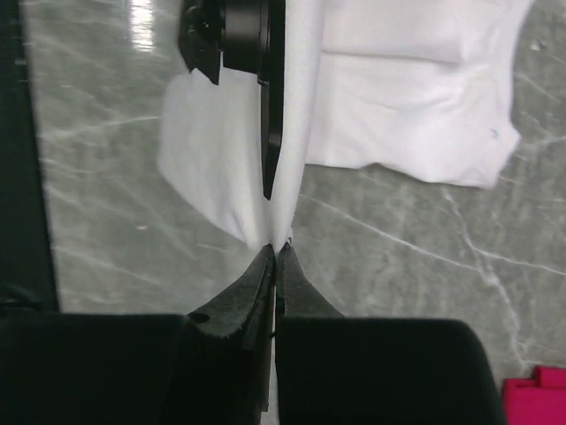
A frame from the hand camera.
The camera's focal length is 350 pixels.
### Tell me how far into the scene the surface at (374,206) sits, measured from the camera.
Roughly 32.8 centimetres.

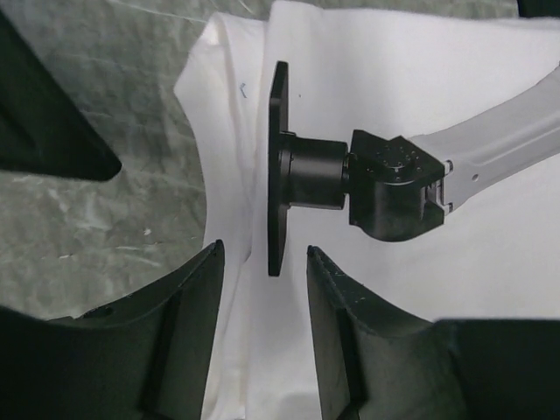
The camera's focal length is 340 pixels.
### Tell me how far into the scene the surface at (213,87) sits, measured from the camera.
Roughly 21.1 centimetres.

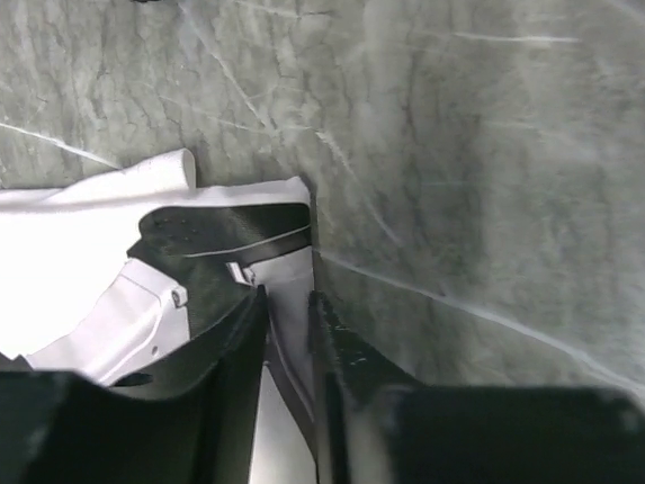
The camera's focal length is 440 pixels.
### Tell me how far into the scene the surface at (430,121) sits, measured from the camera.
Roughly 13.3 centimetres.

